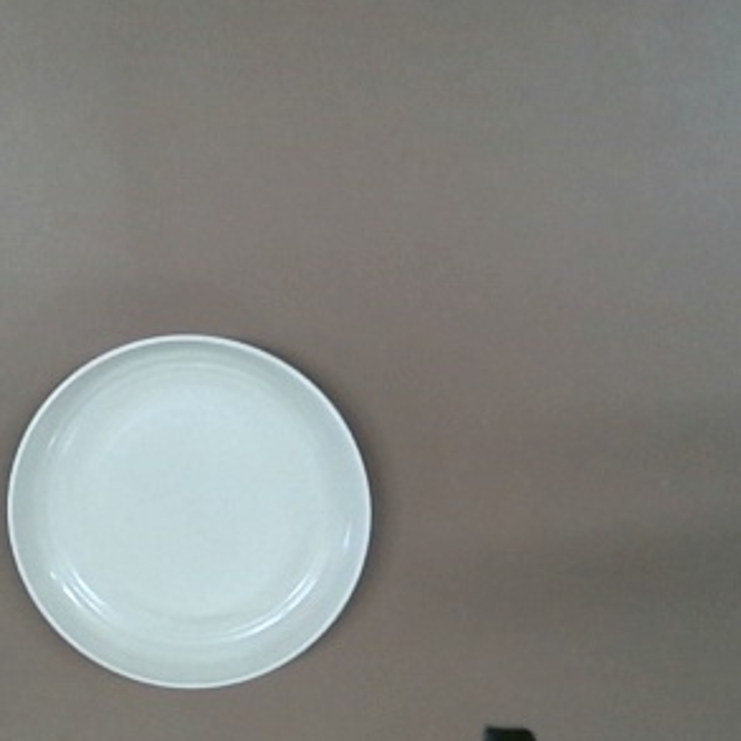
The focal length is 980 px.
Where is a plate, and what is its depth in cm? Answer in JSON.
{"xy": [190, 502], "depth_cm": 55.5}
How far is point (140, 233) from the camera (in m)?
0.539
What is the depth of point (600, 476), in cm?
55.0
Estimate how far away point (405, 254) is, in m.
0.537
